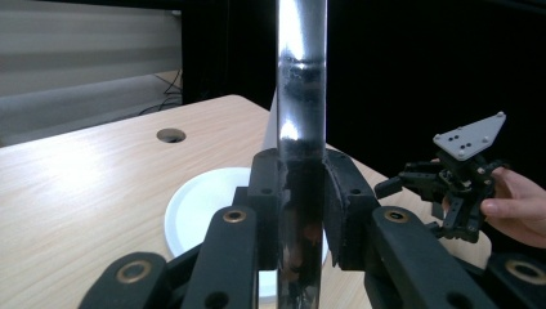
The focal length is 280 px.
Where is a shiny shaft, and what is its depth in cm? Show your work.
Pixel: (300, 13)
Endpoints: (278, 153), (323, 153)
Size in the image = 323 - 278 = 45 px
Physical size ~ 1.5 cm
Distance = focal length * physical size / size in the image = 280 * 1.5 / 45 = 9.3 cm
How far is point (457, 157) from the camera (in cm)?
31.8
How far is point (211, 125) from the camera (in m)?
0.549
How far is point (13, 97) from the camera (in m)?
1.378
